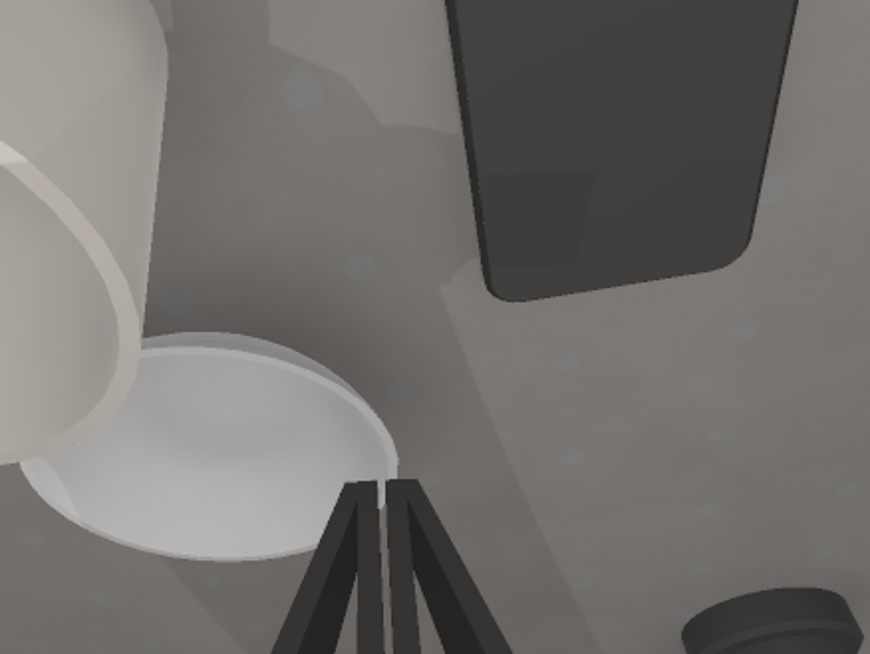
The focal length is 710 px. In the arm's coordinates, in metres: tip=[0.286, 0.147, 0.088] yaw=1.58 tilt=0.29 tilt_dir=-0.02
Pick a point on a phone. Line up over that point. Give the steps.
Phone: at (616, 100)
Where the gripper would land: (368, 96)
Error right in the picture ≈ 0.058 m
Error up in the picture ≈ 0.001 m
Picture right, in the arm's axes = (cos(yaw), sin(yaw)) = (cos(1.58), sin(1.58)) = (-0.009, 1.000)
Picture up, in the arm's axes = (-sin(yaw), cos(yaw)) = (-1.000, -0.009)
Move = error right · picture right + error up · picture up = 0.058 · (-0.009, 1.000) + 0.001 · (-1.000, -0.009) = (-0.002, 0.058) m
New position = tip + move = (0.286, 0.147) + (-0.002, 0.058) = (0.284, 0.205) m
Distance to move = √((-0.002)² + 0.058²) = 0.058 m
Already lined up (within 0.02 m)? 0.058 ≥ 0.02, so no
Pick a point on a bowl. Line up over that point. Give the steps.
Bowl: at (219, 452)
Where the gripper would land: (368, 96)
Error right in the picture ≈ -0.060 m
Error up in the picture ≈ -0.138 m
Picture right, in the arm's axes = (cos(yaw), sin(yaw)) = (cos(1.58), sin(1.58)) = (-0.009, 1.000)
Picture up, in the arm's axes = (-sin(yaw), cos(yaw)) = (-1.000, -0.009)
Move = error right · picture right + error up · picture up = -0.060 · (-0.009, 1.000) + (-0.138) · (-1.000, -0.009) = (0.139, -0.059) m
New position = tip + move = (0.286, 0.147) + (0.139, -0.059) = (0.425, 0.088) m
Distance to move = √(0.139² + (-0.059)²) = 0.151 m
Already lined up (within 0.02 m)? 0.151 ≥ 0.02, so no
